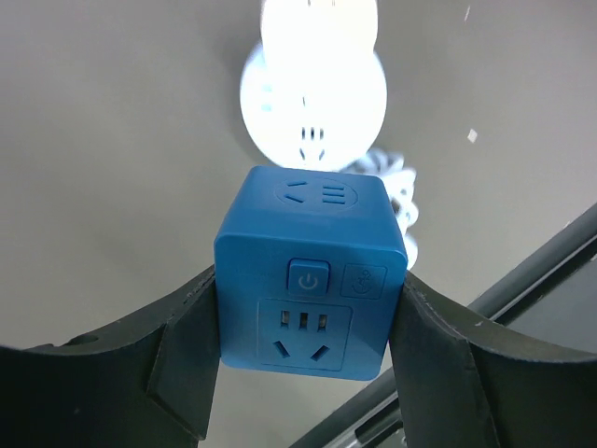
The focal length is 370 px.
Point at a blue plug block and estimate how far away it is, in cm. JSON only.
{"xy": [310, 247], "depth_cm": 10.6}
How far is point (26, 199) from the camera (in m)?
0.28
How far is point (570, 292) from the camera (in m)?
0.33
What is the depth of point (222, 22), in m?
0.26
